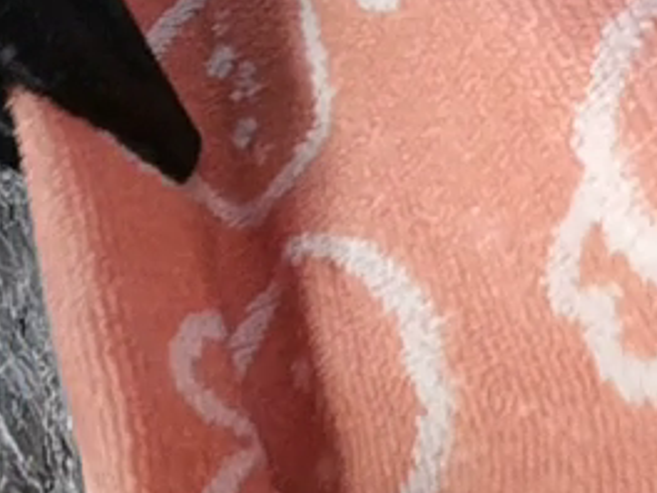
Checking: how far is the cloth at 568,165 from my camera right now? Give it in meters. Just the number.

0.086

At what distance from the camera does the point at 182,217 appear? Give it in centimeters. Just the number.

12.3

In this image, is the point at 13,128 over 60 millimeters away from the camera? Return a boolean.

True

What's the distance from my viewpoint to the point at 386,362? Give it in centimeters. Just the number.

10.5

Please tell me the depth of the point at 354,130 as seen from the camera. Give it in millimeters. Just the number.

115

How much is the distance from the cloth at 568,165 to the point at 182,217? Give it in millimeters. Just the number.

60

